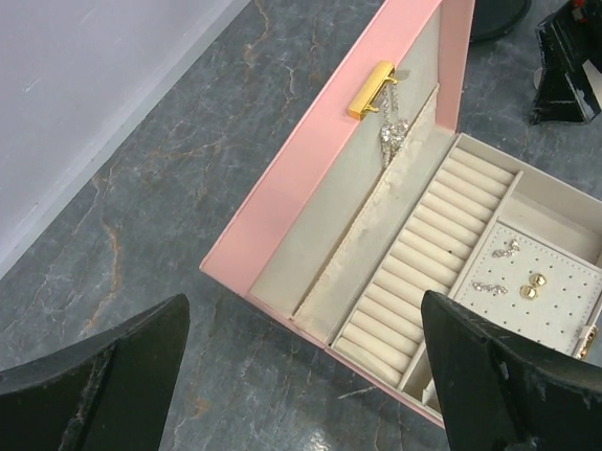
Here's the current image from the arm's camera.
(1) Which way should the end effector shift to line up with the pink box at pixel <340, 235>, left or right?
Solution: right
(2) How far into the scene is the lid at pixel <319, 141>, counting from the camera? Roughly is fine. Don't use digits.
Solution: nineteen centimetres
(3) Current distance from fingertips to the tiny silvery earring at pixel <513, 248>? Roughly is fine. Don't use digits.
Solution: twenty-six centimetres
